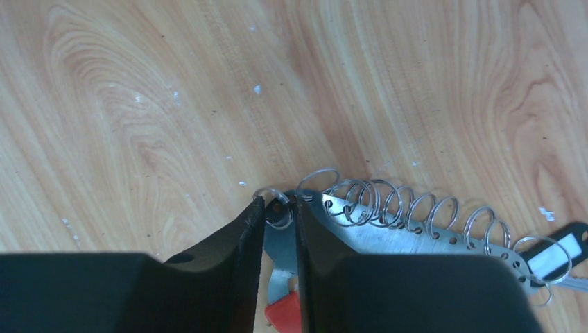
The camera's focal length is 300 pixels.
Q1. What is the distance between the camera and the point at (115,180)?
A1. approx. 15.0 centimetres

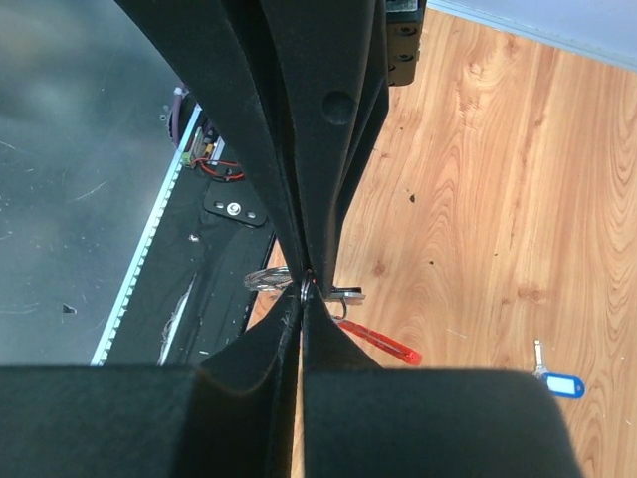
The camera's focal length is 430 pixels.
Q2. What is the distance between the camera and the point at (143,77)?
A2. approx. 48.6 centimetres

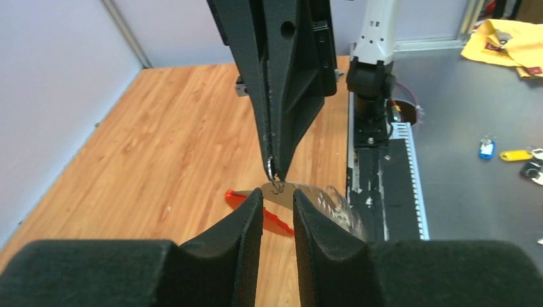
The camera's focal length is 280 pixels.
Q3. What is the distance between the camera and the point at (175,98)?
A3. approx. 81.9 centimetres

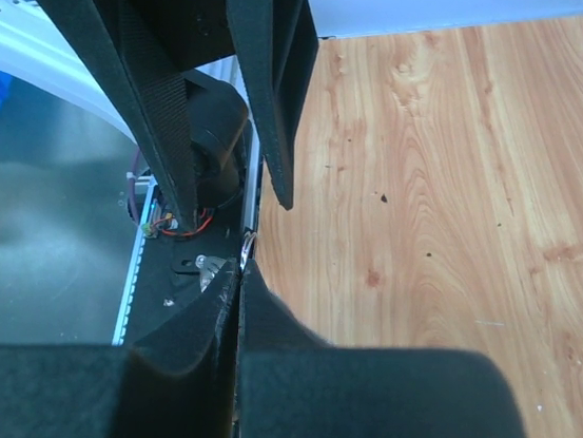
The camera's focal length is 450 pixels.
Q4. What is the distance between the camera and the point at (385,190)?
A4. approx. 48.1 centimetres

